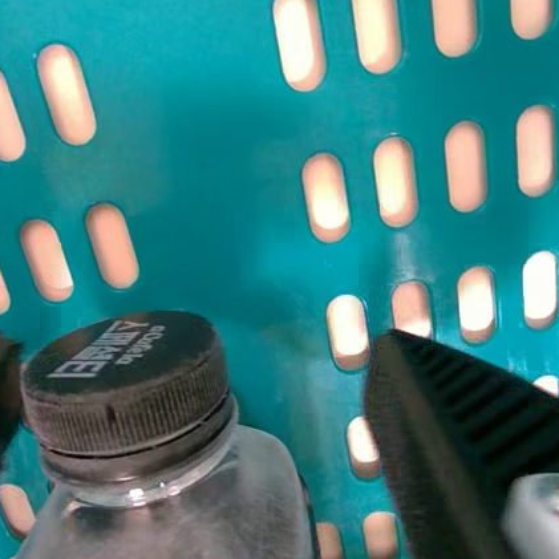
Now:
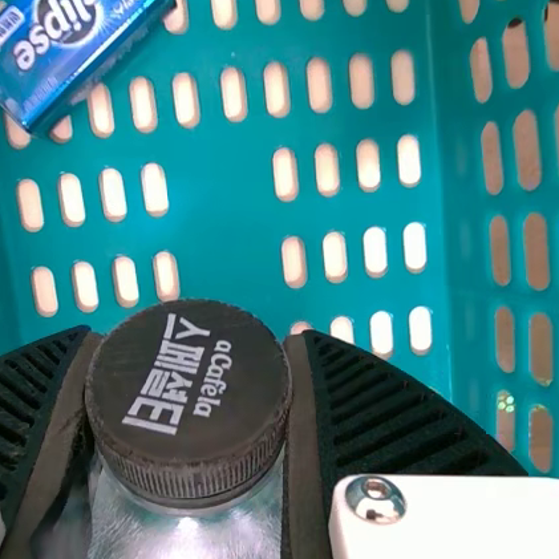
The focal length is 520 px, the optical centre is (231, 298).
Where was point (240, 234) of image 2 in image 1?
[227, 162]
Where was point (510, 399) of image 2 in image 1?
out of view
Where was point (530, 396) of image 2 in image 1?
out of view
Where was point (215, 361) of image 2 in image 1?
moved
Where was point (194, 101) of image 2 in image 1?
out of view
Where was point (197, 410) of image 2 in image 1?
moved
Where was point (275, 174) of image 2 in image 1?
[278, 46]
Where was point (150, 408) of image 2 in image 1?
moved
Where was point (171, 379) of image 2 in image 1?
moved
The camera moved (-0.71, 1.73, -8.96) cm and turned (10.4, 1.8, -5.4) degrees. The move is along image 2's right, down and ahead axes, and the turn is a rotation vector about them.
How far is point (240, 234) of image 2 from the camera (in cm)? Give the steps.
Same point in image 1: (227, 162)
Lens distortion: small
Corrected for the turn = (227, 162) rotated by (-10.4, -1.8, 5.4) degrees = (219, 259)
Parallax in y = 259 - 234 = 25 px
Pixels from centre = 259 - 298 = -39 px
Depth = (focal length × move down - pixels from centre × move ahead) / parallax = (520 × 1.73 - (-39) × (-8.96)) / 25 = (899.6 - 349.44) / 25 = 550.16 / 25 = 22.0 cm
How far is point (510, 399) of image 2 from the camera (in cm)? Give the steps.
Same point in image 1: out of view, so can't triangulate
Depth ≈ 20.0 cm
